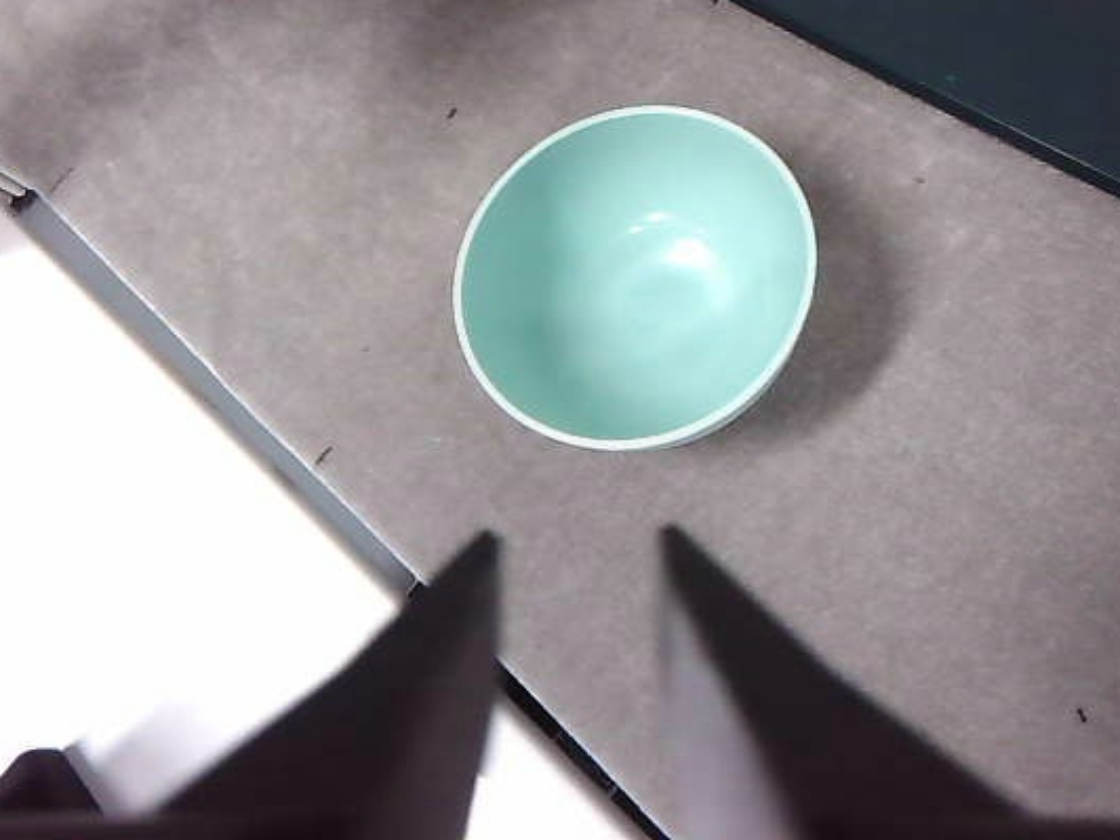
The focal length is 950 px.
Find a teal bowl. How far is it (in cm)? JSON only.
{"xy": [634, 270], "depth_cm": 35.9}
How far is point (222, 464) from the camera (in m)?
0.392
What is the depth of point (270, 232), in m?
0.425
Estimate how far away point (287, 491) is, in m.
0.379
